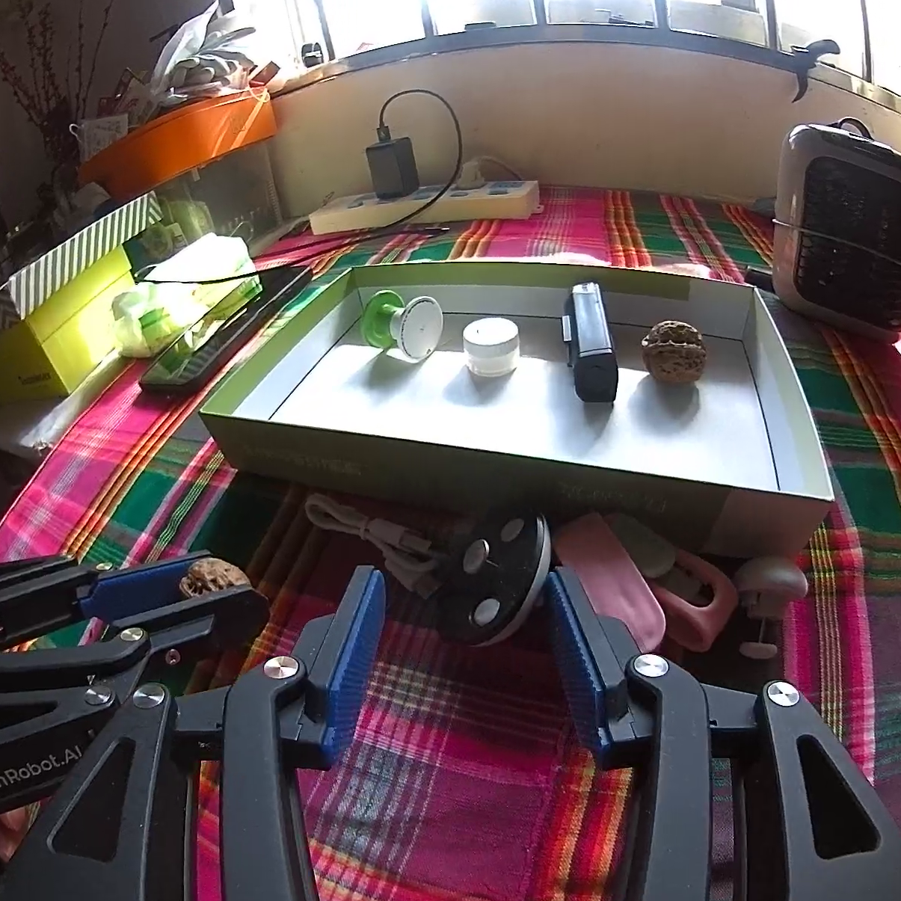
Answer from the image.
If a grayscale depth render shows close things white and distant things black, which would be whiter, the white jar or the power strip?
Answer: The white jar
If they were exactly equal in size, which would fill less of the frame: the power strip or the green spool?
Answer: The power strip
